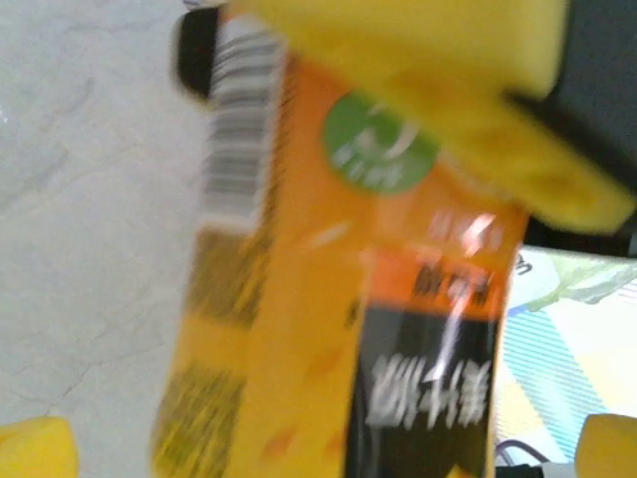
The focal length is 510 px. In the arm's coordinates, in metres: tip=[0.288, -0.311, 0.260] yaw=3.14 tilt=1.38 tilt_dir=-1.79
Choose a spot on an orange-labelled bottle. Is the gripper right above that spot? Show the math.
Orange-labelled bottle: pixel (302, 329)
Where the gripper would land: (325, 443)
Offset right in the picture ~ -0.027 m
Offset up in the picture ~ 0.000 m
Picture right, in the arm's axes = (cos(yaw), sin(yaw)) = (cos(3.14), sin(3.14)) = (-1.000, 0.002)
Picture up, in the arm's axes = (-sin(yaw), cos(yaw)) = (-0.002, -1.000)
Move = offset right * picture right + offset up * picture up = -0.027 * (-1.000, 0.002) + 0.000 * (-0.002, -1.000) = (0.027, 0.000) m
Target = tip + move = (0.288, -0.311) + (0.027, 0.000) = (0.315, -0.311) m
Length of the move = sqrt(0.027**2 + 0.000**2) = 0.027 m
Lined up (within 0.02 m)? 0.027 >= 0.02, so no
